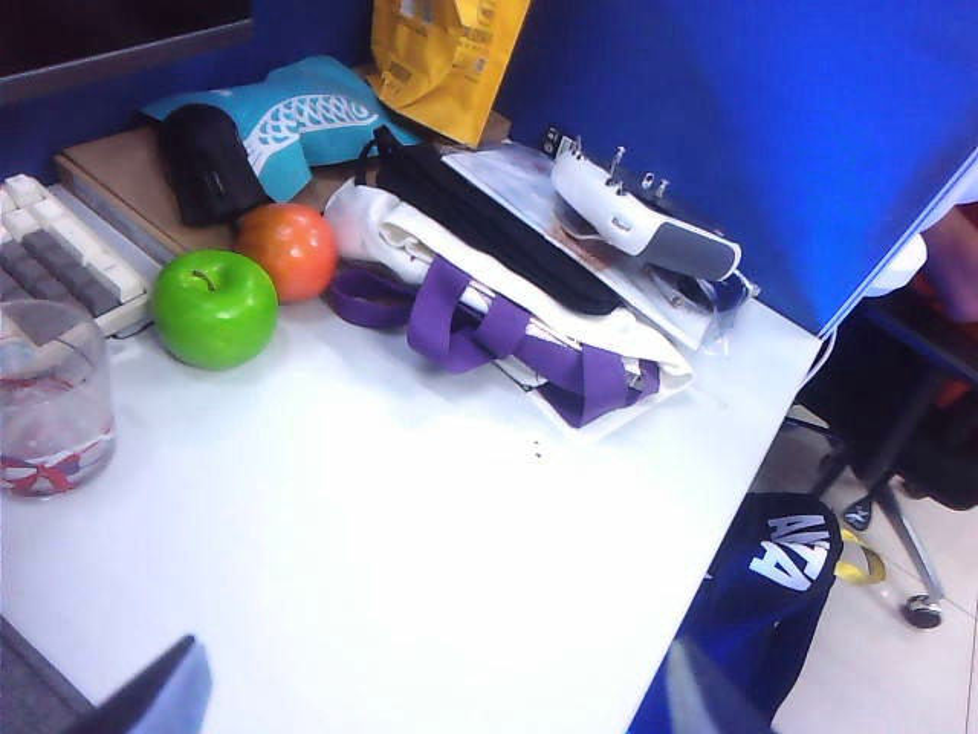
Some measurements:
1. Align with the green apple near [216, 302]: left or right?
left
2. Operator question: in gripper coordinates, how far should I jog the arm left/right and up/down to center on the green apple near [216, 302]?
18.0 cm left; 10.2 cm down
